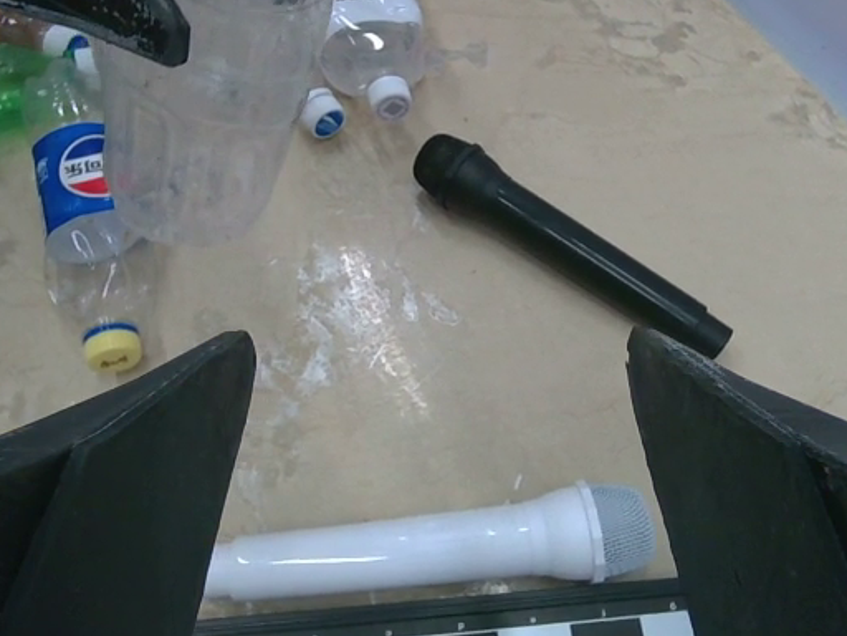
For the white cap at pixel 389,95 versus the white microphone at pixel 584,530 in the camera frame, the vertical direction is up.
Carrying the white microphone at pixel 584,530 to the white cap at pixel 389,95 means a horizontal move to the left in the frame.
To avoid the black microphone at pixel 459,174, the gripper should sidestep left.
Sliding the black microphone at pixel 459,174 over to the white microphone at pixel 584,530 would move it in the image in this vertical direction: down.
